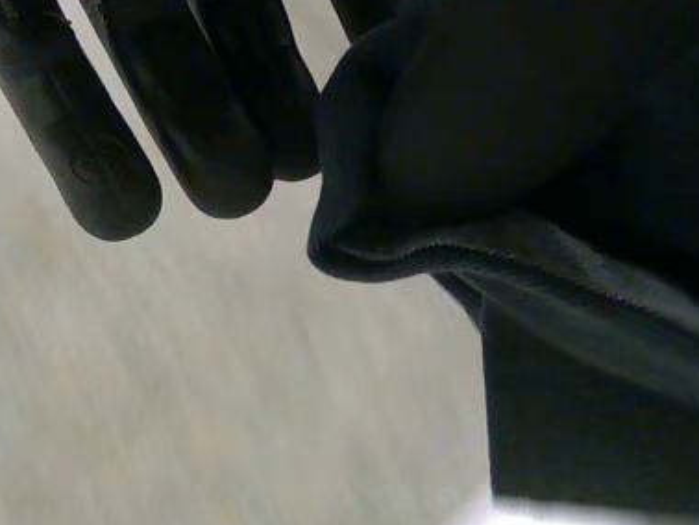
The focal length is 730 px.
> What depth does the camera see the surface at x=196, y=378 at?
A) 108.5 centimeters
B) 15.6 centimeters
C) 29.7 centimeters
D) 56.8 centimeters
D
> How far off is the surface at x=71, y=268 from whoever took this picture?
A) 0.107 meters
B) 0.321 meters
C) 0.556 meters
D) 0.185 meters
C
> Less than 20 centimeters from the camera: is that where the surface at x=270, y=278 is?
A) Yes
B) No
B
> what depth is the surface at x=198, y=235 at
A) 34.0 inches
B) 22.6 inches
B
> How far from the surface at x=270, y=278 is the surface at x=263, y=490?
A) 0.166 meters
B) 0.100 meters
A
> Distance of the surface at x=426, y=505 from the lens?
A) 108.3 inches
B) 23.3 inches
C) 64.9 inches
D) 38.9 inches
B
